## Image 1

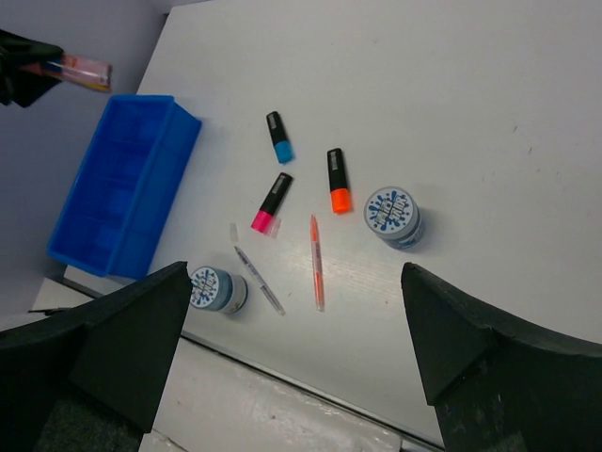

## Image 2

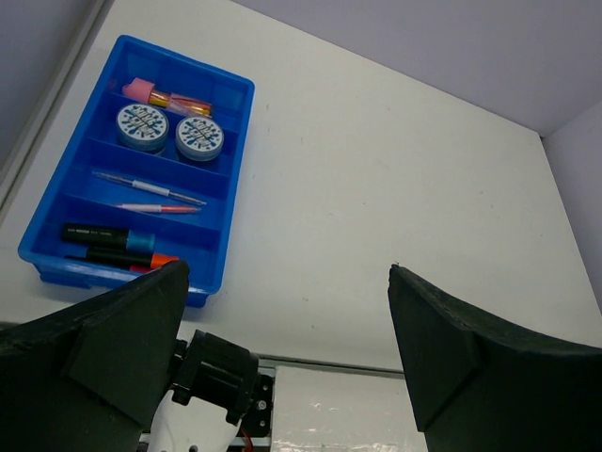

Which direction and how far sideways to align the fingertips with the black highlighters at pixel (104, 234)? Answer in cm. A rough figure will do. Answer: 24 left
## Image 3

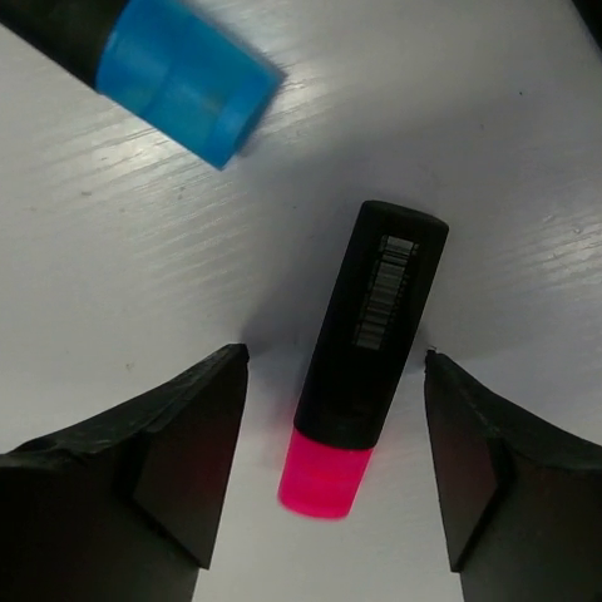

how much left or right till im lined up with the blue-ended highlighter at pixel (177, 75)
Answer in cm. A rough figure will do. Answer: 3 left
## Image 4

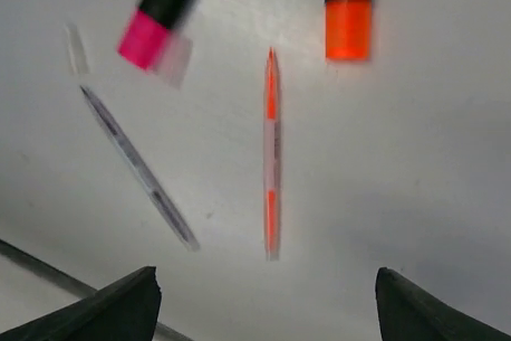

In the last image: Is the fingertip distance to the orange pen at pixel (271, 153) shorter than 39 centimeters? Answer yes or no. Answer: yes
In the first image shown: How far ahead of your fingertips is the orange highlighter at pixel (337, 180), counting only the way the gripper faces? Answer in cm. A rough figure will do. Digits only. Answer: 33
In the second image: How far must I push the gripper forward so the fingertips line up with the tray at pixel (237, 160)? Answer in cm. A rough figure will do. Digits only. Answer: 31
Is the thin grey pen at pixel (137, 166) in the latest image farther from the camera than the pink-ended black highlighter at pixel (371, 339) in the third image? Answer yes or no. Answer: yes
